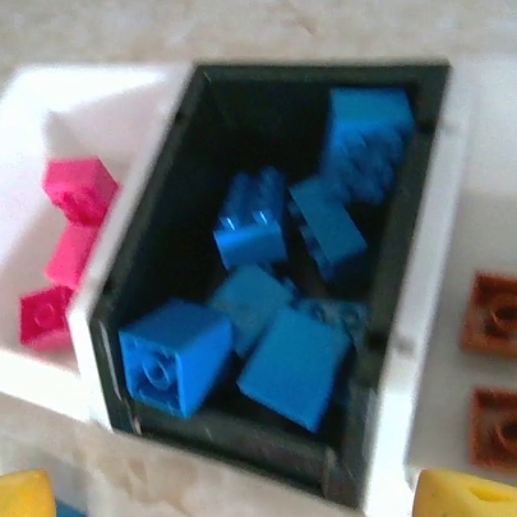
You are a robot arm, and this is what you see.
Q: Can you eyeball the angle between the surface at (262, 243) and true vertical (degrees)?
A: 30
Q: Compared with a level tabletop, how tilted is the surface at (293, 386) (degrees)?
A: 1
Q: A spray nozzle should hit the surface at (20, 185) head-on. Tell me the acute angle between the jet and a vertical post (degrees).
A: 89
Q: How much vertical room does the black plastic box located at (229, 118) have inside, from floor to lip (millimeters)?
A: 68
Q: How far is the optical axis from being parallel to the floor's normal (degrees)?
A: 31
